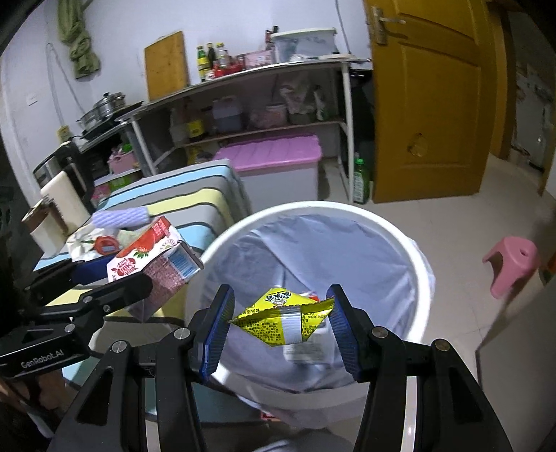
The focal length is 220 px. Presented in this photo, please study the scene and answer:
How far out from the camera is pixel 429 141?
0.847 meters

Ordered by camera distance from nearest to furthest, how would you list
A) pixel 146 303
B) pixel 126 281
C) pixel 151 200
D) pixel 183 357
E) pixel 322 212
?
pixel 183 357
pixel 126 281
pixel 146 303
pixel 322 212
pixel 151 200

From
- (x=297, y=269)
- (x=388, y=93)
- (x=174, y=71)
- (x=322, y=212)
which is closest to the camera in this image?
(x=322, y=212)

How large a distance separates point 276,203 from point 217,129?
0.581 metres

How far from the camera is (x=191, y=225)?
310 millimetres

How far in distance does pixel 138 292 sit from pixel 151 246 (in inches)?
1.64

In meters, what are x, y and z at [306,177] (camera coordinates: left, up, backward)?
(-0.125, 0.212, -0.942)

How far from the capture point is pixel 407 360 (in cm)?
6.1

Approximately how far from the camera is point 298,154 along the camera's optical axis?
923 mm

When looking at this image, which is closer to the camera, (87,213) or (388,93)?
(87,213)

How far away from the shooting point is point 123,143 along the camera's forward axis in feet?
3.066

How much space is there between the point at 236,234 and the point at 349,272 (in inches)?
6.33

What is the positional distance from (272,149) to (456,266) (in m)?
0.996

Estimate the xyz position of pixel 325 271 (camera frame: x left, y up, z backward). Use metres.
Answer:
(-0.071, -0.067, -0.319)

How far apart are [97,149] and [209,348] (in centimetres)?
154.3

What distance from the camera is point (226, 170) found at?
459mm

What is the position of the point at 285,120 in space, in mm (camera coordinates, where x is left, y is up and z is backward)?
(-39, 576, -1111)

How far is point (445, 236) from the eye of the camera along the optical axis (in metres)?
0.839

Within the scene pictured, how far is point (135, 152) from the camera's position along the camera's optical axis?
3.060ft

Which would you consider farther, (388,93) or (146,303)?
(388,93)

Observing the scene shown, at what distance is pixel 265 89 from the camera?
1.137 metres

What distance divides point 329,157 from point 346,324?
142.4 centimetres

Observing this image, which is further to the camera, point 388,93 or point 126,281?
point 388,93
